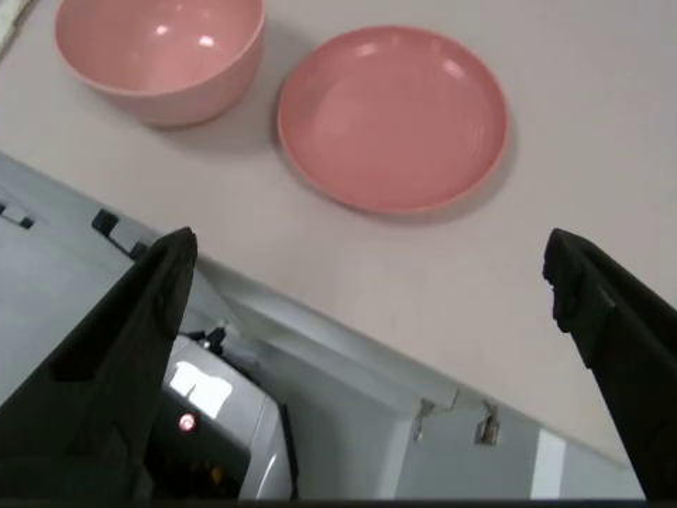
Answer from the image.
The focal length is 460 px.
**Question:** Depth check: which is nearer the camera, the spot at (83, 126) or the spot at (645, 412)?
(A) the spot at (83, 126) (B) the spot at (645, 412)
**Answer:** B

**Question:** I need to know which is nearer the camera, the spot at (432, 345) or the spot at (615, 369).
(A) the spot at (432, 345) (B) the spot at (615, 369)
**Answer:** B

**Question:** Tell me the distance from the viewpoint to the spot at (377, 253).
(A) 32 centimetres (B) 17 centimetres
**Answer:** A

**Question:** Looking at this photo, what's the depth of the spot at (326, 198)?
(A) 48 centimetres (B) 70 centimetres (C) 34 centimetres
**Answer:** C

**Question:** Less than 70 centimetres between the lens and the spot at (628, 133)?
(A) No (B) Yes
**Answer:** B

**Question:** Estimate the true distance between the spot at (615, 369) and the spot at (628, 133).
(A) 33 centimetres (B) 6 centimetres (C) 10 centimetres (D) 18 centimetres
**Answer:** A

**Question:** Could you tell me how far apart the spot at (377, 253) and the spot at (432, 345) really are?
(A) 7 centimetres (B) 15 centimetres
**Answer:** A

